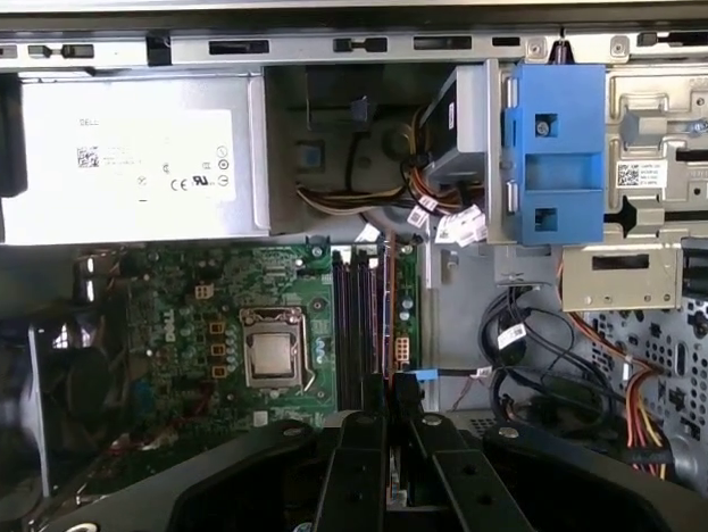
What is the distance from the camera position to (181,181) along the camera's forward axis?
216 millimetres

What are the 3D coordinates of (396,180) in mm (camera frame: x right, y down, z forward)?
(34, -70, 367)

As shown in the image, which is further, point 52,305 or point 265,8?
point 52,305

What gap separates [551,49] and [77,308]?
291 millimetres

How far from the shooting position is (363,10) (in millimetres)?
196

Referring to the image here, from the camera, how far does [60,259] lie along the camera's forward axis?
278mm

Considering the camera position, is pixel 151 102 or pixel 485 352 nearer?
pixel 151 102

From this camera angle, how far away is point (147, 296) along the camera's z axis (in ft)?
1.19

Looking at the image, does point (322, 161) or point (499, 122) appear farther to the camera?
point (322, 161)

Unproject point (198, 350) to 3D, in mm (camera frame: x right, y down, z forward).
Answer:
(-128, 70, 368)

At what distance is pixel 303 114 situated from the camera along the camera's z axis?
36.5cm

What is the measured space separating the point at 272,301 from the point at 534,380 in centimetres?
22.8

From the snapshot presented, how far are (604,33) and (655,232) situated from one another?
0.319ft

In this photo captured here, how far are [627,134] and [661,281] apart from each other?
0.07m

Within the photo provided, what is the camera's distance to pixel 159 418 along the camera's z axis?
0.37 m

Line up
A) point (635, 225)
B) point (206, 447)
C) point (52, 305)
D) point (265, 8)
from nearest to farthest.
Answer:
point (265, 8) → point (635, 225) → point (52, 305) → point (206, 447)

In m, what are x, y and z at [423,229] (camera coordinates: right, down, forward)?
(0.057, -0.030, 0.371)

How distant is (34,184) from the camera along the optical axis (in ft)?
0.70

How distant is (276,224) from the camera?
0.789 feet

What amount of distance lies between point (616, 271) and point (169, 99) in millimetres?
232

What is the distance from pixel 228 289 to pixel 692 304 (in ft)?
1.05

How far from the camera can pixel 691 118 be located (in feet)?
0.70

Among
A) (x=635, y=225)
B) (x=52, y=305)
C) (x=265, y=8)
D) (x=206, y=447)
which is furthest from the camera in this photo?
(x=206, y=447)
